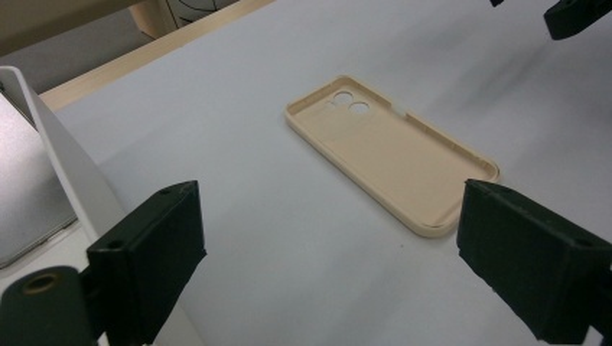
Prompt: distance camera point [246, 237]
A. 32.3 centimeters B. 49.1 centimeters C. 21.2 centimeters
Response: C.

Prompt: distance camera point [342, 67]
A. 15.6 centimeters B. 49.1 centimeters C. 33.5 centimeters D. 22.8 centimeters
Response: C.

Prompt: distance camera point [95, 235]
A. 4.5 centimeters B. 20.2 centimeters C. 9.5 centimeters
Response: C.

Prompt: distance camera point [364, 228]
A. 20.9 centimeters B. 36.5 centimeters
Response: A.

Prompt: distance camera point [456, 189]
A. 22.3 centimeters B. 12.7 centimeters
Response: A.

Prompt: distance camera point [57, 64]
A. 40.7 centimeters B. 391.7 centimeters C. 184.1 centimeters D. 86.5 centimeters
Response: C.

